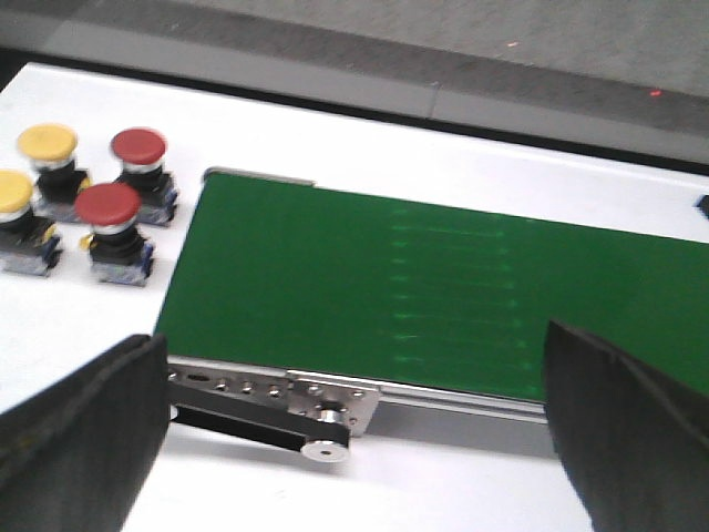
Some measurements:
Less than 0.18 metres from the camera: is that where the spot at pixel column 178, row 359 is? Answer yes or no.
No
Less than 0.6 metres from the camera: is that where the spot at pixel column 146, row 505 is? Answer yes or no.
Yes
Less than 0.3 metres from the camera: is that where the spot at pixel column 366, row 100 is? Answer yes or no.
No
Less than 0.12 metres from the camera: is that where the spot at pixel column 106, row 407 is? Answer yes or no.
Yes
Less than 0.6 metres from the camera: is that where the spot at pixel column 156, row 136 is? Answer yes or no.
Yes
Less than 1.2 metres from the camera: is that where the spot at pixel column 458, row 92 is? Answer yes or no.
Yes
